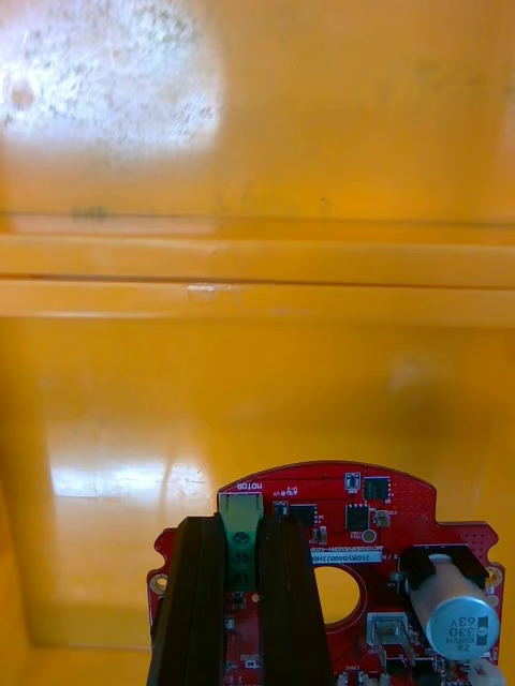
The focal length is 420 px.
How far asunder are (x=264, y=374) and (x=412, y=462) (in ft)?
0.347

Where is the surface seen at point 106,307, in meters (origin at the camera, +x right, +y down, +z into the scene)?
(-0.054, -0.010, 0.162)

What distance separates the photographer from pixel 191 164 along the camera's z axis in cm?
20.6

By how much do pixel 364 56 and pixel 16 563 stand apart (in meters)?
0.370

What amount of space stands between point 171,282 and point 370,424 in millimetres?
151

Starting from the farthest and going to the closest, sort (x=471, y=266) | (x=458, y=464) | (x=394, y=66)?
(x=458, y=464) → (x=394, y=66) → (x=471, y=266)

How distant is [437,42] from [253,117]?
87 millimetres

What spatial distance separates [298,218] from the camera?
211 mm

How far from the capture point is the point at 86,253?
0.156 m

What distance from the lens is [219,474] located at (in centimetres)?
26.0

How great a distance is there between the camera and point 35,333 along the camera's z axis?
23.7cm

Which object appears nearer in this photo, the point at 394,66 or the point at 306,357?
the point at 394,66

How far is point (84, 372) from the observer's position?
24.3cm

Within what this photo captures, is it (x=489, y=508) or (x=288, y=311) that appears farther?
(x=489, y=508)

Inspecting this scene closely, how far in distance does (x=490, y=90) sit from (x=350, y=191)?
0.247ft

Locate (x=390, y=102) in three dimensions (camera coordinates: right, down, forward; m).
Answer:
(0.066, -0.107, 0.194)

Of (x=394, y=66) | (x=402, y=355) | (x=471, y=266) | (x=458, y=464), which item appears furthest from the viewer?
(x=458, y=464)

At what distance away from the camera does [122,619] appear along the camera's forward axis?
0.989ft

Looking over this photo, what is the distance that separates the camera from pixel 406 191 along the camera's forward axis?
0.205 meters

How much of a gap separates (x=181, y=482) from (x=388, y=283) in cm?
18.1

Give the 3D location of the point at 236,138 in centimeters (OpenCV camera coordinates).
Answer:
(-0.5, -9.3, 20.1)

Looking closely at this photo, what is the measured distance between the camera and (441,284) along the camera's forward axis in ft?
0.503

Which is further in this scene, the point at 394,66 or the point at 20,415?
the point at 20,415
